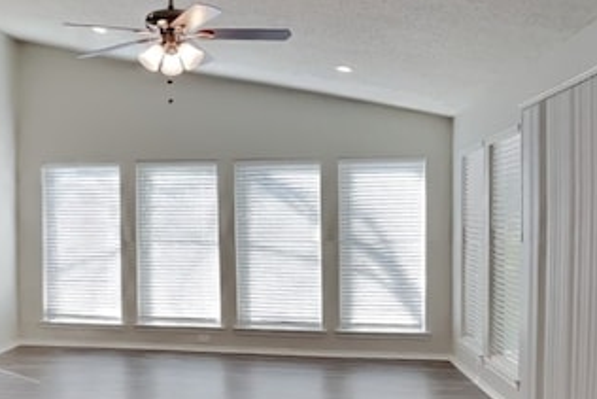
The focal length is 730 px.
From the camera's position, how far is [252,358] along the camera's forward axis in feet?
24.9

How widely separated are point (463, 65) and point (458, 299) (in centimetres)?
283

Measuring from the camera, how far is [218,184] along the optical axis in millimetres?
7998

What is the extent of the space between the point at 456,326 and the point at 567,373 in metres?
3.38

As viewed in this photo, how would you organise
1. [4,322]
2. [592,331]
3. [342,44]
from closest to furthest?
[592,331], [342,44], [4,322]

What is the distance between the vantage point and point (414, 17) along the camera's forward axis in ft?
15.4

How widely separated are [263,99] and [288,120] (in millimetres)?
354

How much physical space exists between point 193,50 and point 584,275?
7.91 feet

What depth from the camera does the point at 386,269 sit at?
26.0ft

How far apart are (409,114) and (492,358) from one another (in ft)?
9.24

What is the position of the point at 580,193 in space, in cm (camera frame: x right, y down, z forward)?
(151, -2, 416)

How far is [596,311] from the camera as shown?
392 cm

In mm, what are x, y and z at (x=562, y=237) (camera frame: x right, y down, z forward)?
(1507, 228, 4424)

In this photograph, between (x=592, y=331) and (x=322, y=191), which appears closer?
(x=592, y=331)

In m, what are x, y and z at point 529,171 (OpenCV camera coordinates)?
(1.50, -0.18, 5.02)

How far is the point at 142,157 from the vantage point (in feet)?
26.4

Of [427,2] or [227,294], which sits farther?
[227,294]

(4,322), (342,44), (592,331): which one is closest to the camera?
(592,331)

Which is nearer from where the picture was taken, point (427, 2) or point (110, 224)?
point (427, 2)

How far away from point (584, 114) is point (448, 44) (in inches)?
51.2

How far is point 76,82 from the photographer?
26.6ft

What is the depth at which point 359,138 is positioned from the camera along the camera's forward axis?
7945mm

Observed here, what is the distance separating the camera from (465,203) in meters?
7.41
